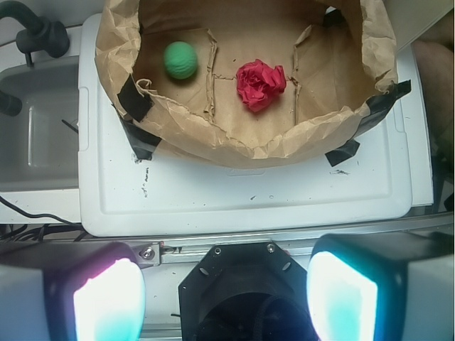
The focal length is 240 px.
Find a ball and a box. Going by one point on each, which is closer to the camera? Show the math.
Ball: at (180, 60), depth ≈ 28.1 cm
Box: at (234, 148), depth ≈ 16.1 cm
Depths: 16.1 < 28.1
Closer to the camera: box
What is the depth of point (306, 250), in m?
0.280
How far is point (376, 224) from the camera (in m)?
0.291
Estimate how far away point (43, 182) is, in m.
0.311
